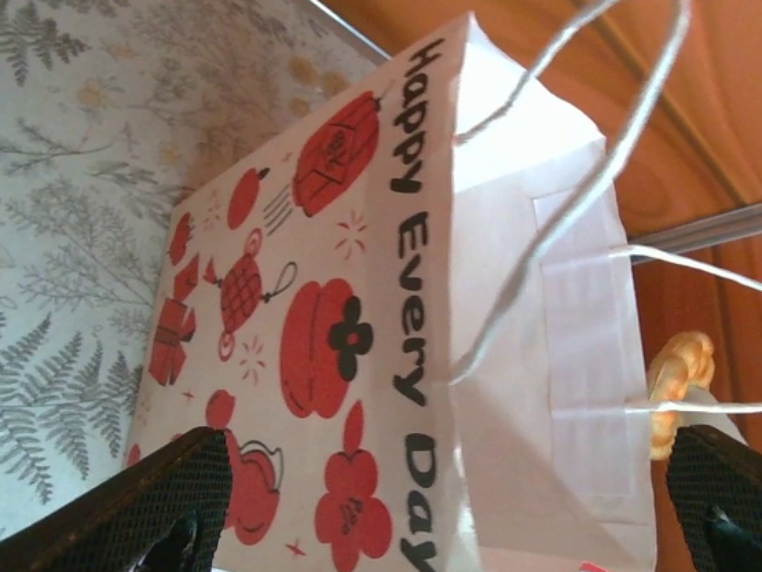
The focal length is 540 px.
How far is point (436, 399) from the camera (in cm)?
15.4
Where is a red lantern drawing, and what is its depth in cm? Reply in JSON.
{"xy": [337, 151], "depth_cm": 23.0}
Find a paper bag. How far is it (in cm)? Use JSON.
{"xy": [334, 268], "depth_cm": 20.9}
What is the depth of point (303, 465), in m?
0.196
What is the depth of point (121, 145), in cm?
35.6
